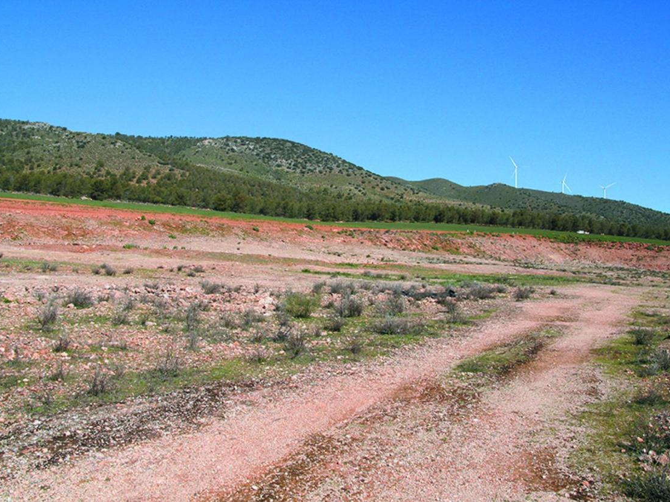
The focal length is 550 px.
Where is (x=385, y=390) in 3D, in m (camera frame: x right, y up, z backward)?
(0.96, -2.62, -10.27)

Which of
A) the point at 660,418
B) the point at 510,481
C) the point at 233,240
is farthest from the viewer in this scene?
the point at 233,240

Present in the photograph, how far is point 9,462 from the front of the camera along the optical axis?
6.73 m

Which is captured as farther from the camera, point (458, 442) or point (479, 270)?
point (479, 270)

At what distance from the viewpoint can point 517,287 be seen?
30.2 m

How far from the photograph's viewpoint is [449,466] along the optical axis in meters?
7.11

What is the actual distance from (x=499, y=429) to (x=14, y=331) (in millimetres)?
10473

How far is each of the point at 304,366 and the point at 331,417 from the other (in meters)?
2.95

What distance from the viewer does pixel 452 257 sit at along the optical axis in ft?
210

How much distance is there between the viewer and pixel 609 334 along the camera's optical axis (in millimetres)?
16801

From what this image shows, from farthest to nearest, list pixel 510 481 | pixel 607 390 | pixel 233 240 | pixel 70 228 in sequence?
pixel 233 240, pixel 70 228, pixel 607 390, pixel 510 481

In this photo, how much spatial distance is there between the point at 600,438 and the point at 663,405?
2178 mm

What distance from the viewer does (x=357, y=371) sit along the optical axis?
11.4 meters

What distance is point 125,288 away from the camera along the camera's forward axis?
19.6 m

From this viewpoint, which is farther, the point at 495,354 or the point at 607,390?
the point at 495,354

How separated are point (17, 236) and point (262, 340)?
3203 centimetres

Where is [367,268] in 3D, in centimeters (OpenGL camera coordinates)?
(249, -136, -4157)

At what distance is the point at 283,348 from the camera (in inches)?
508

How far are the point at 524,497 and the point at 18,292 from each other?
639 inches

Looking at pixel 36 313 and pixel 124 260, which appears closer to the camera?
pixel 36 313

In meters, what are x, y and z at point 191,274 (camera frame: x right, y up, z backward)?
(-7.37, -1.20, -28.20)

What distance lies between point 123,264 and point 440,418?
25.9 metres

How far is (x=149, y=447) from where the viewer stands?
7351mm
